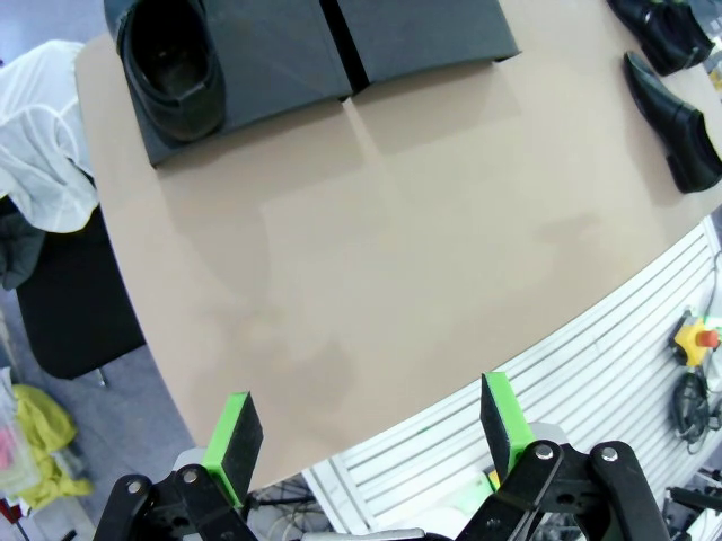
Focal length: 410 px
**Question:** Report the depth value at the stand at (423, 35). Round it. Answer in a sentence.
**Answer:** In camera coordinates, the stand at (423, 35) has a depth of 40 centimetres.

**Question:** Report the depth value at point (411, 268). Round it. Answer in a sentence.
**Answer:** In camera coordinates, point (411, 268) has a depth of 45 centimetres.

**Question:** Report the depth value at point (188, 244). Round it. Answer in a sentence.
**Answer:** In camera coordinates, point (188, 244) has a depth of 40 centimetres.

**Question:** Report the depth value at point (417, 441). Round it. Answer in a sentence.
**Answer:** In camera coordinates, point (417, 441) has a depth of 57 centimetres.

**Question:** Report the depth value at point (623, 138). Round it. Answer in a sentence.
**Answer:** In camera coordinates, point (623, 138) has a depth of 53 centimetres.

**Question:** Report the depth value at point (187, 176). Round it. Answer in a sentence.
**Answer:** In camera coordinates, point (187, 176) has a depth of 41 centimetres.

